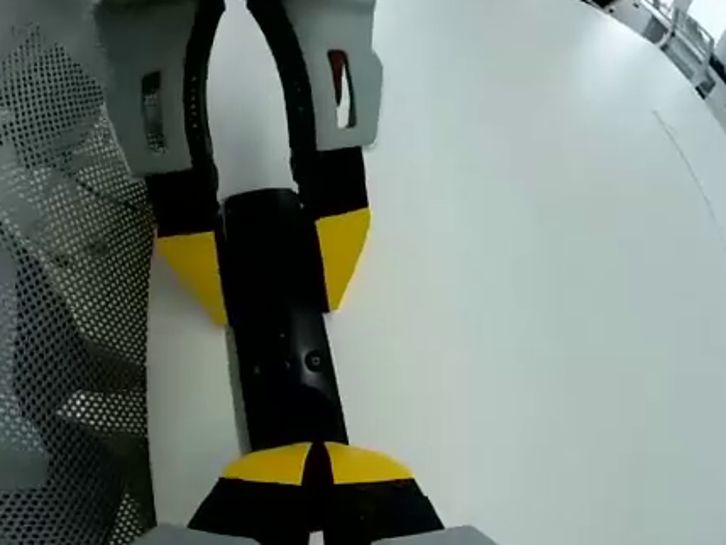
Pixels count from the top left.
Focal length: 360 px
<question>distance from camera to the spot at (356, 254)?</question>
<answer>129 millimeters</answer>
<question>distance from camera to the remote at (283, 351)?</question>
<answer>125 millimeters</answer>
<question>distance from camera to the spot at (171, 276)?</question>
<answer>148 millimeters</answer>
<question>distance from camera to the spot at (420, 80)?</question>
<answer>239 millimeters</answer>
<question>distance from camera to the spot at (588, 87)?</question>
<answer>302 millimeters</answer>
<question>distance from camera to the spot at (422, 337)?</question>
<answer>156 millimeters</answer>
